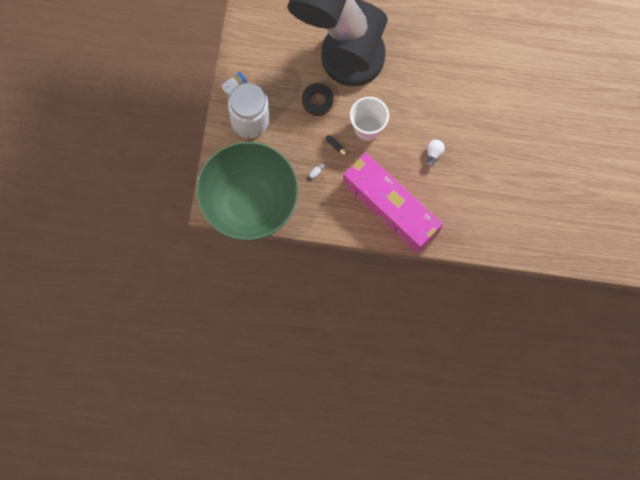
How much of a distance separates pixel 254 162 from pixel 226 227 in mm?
140

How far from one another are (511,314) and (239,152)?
93.7cm

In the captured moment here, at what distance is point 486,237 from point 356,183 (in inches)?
10.92

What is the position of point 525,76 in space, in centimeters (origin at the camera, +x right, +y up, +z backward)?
(41.2, 32.7, -287.6)

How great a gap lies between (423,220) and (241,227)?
352mm

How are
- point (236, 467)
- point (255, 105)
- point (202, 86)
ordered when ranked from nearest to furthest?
1. point (255, 105)
2. point (236, 467)
3. point (202, 86)

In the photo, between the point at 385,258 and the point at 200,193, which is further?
the point at 385,258

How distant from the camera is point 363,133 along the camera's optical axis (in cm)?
277.1

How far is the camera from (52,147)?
3.483m

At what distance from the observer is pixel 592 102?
2.865 m

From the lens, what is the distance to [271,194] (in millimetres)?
2802

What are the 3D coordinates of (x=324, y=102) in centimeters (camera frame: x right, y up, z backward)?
(0.9, 27.2, -283.7)

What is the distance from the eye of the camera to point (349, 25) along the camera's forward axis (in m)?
2.678

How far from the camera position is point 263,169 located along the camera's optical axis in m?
2.800

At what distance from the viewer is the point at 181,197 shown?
3457 millimetres

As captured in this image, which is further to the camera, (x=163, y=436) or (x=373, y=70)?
(x=163, y=436)

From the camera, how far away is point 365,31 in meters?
2.725
